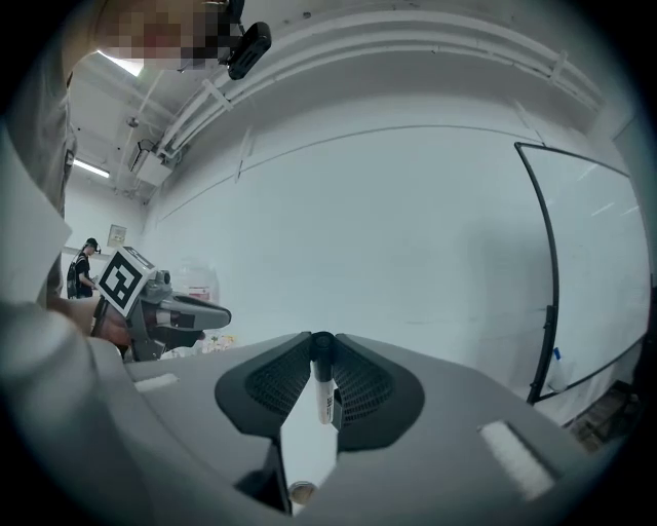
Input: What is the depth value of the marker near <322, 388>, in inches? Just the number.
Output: 4.3
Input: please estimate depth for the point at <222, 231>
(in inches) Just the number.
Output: 42.8
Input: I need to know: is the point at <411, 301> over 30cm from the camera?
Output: Yes.
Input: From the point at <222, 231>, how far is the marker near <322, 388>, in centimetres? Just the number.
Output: 133.4
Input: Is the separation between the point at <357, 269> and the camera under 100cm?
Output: Yes.
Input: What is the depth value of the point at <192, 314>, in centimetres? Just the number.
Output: 16.6
